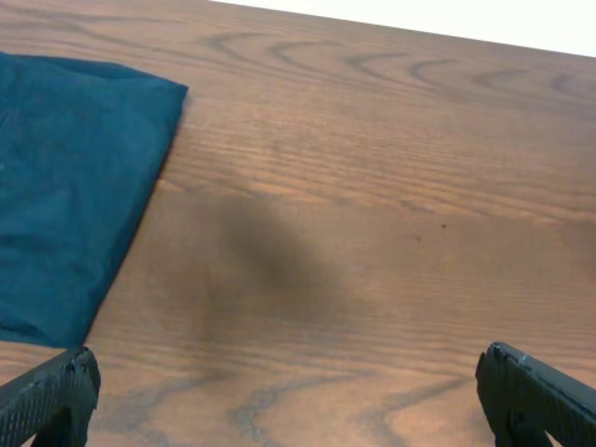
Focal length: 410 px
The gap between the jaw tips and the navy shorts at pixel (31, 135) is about 41.2 cm.
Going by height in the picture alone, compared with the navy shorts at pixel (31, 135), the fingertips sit lower.
